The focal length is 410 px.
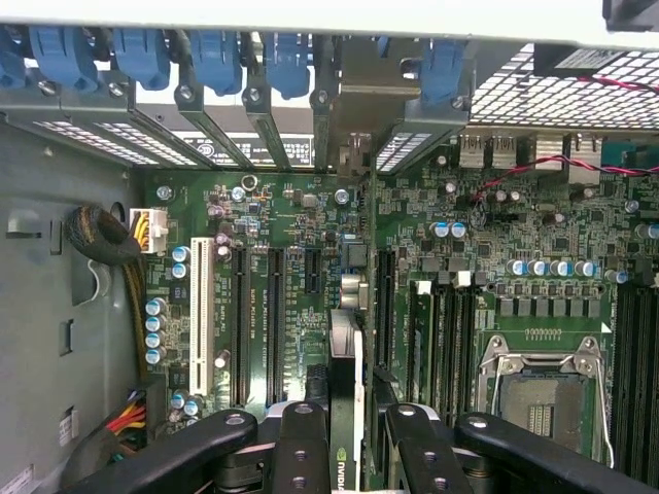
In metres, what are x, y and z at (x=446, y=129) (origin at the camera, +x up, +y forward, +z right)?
(0.039, 0.130, 0.038)

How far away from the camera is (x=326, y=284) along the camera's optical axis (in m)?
0.232

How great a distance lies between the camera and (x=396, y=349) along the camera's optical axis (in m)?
0.234

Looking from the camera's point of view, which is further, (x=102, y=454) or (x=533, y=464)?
(x=102, y=454)

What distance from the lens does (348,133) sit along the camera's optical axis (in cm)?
14.8

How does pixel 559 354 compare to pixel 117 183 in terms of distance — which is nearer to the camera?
pixel 117 183

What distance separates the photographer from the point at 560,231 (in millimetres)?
235

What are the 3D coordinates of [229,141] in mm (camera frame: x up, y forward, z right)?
(45, 165, -41)

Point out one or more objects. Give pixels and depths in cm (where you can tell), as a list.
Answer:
- green motherboard (535, 269): 22.8 cm
- gpu (344, 355)

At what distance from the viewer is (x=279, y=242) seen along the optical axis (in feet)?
0.758

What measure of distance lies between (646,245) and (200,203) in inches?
10.30

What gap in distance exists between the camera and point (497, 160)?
0.217 m

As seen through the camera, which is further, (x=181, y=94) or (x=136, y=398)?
(x=136, y=398)

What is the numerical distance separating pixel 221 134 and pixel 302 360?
0.136 meters

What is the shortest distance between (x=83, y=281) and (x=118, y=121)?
87 millimetres

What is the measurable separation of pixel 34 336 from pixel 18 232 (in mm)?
40

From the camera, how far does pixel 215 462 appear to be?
8.9cm

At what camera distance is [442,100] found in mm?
118
